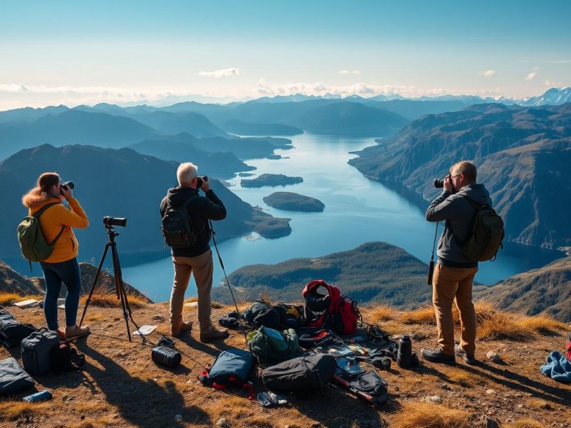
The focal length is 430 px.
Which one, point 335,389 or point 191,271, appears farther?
point 191,271

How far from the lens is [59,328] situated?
24.0 ft

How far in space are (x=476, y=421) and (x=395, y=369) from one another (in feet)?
4.82

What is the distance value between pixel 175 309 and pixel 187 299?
396 cm

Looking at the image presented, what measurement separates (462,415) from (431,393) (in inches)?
30.1

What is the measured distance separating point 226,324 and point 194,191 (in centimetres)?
284

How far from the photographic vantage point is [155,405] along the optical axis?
518cm

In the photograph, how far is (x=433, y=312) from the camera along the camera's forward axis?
8469 millimetres

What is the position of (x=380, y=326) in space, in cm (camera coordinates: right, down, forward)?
(180, 215, 823)

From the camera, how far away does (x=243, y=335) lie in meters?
7.55

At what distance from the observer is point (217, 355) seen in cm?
661

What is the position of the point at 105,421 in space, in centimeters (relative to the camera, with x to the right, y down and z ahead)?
(-205, 238, 477)

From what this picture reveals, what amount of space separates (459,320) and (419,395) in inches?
118

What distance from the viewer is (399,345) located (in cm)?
641

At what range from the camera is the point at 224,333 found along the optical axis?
7.29 metres

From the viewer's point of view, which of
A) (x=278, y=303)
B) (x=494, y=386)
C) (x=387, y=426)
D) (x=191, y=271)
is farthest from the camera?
(x=278, y=303)

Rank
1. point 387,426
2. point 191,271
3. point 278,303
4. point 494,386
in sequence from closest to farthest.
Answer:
1. point 387,426
2. point 494,386
3. point 191,271
4. point 278,303

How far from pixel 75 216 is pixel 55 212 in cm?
27

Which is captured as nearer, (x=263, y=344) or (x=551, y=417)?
(x=551, y=417)

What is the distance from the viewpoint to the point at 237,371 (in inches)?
222

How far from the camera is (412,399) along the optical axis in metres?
5.45

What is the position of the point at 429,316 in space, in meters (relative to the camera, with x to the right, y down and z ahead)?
(2.78, 2.00, 8.44)
